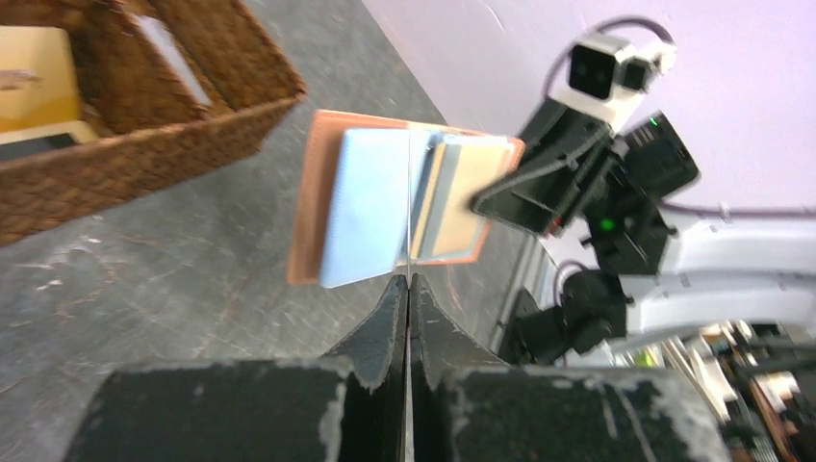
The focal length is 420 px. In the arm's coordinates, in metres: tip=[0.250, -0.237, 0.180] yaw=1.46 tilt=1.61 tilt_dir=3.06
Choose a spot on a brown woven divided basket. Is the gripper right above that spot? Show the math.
Brown woven divided basket: pixel (177, 137)
Going straight down, the gripper lands at: (204, 409)
Error right in the image ~ -0.084 m
Error up in the image ~ 0.106 m
Image right, in the arm's axes = (cos(yaw), sin(yaw)) = (cos(1.46), sin(1.46)) = (0.111, 0.994)
Image up, in the arm's axes = (-sin(yaw), cos(yaw)) = (-0.994, 0.111)
Move = error right * image right + error up * image up = -0.084 * (0.111, 0.994) + 0.106 * (-0.994, 0.111) = (-0.115, -0.072) m
Goal = tip + move = (0.250, -0.237) + (-0.115, -0.072) = (0.135, -0.309) m
Length of the move = sqrt((-0.115)**2 + (-0.072)**2) = 0.136 m
Lined up (within 0.02 m)? 0.136 >= 0.02, so no
